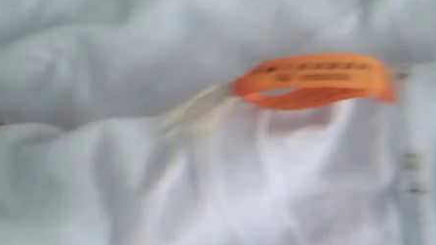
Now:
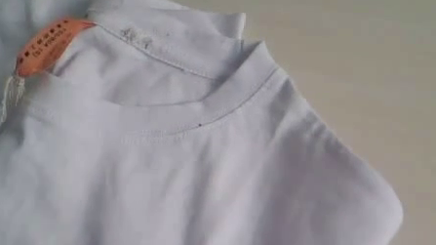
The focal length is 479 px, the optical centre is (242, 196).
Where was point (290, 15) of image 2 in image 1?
out of view
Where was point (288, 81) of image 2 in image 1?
out of view
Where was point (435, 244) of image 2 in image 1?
out of view
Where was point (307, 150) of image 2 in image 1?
out of view
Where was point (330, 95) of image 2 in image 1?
out of view
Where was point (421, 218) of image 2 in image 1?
out of view
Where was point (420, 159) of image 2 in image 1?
out of view
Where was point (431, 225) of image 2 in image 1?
out of view
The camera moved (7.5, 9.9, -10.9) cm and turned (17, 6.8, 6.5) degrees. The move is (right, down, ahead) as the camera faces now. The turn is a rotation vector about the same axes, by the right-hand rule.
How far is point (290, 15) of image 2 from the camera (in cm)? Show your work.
In image 1: out of view, so can't triangulate
Depth ≈ 30.1 cm
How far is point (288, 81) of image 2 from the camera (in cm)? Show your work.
In image 1: out of view, so can't triangulate
Depth ≈ 28.9 cm
